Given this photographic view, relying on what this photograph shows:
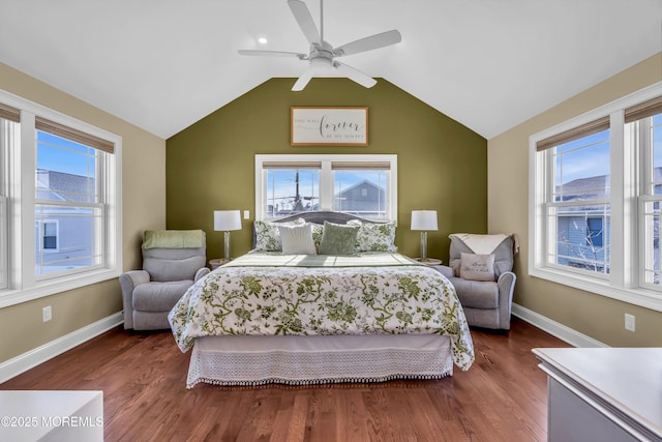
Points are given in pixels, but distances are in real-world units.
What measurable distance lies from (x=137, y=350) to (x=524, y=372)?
10.7ft

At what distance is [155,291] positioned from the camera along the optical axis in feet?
10.1

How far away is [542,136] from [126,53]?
13.9 ft

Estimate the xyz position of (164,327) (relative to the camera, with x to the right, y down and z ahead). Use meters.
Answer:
(-1.70, 1.09, 3.15)

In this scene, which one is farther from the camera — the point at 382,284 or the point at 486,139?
the point at 486,139

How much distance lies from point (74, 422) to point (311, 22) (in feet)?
8.07

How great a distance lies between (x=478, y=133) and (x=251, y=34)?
326cm

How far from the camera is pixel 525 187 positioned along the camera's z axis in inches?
143

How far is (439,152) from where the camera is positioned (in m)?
4.43

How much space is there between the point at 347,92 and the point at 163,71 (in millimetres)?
2336

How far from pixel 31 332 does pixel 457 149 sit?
506 centimetres

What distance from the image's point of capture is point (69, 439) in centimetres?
81

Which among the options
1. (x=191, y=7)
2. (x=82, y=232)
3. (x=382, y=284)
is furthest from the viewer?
(x=82, y=232)

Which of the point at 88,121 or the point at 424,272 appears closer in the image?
the point at 424,272

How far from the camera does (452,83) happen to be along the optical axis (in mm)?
3658

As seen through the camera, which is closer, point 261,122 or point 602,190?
point 602,190

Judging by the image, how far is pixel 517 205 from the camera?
12.4 feet

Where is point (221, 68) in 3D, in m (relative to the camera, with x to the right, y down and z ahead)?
(-1.28, -1.79, 3.61)

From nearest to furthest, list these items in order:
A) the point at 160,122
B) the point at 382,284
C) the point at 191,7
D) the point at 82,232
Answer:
1. the point at 382,284
2. the point at 191,7
3. the point at 82,232
4. the point at 160,122

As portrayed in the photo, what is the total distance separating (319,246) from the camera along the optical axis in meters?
3.66

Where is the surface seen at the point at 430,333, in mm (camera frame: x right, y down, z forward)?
(716, 808, 2197)

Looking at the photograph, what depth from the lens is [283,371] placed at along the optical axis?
85.9 inches

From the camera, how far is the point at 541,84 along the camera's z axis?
3012 millimetres
